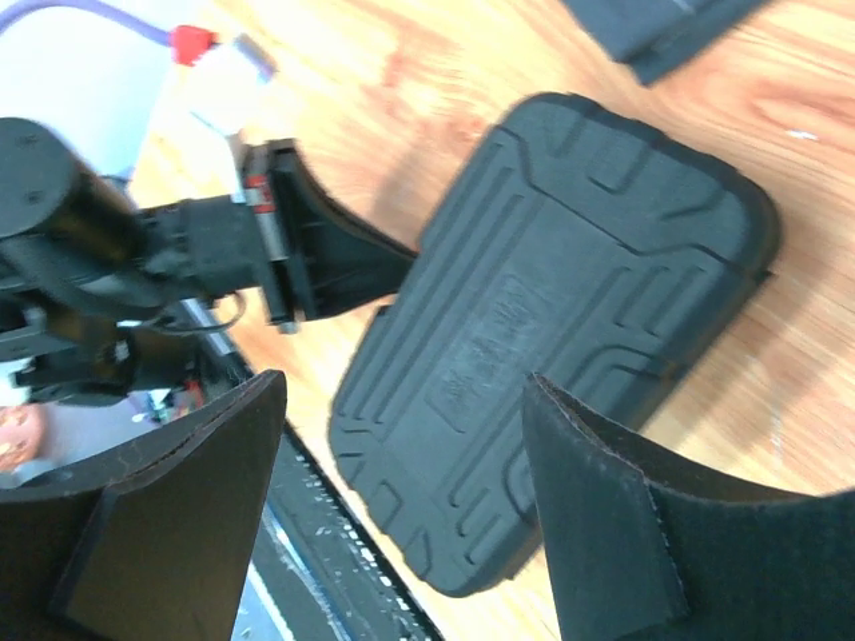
0.3 m: is the case at pixel column 595, row 247 wider than that? Answer in JSON.
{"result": false}
What distance is the case at pixel column 595, row 247 from the camera at (meters)? Answer in JSON.
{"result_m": 0.226}
How long does the case at pixel column 595, row 247 measure from end to end (meters)? Answer in JSON.
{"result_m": 0.239}
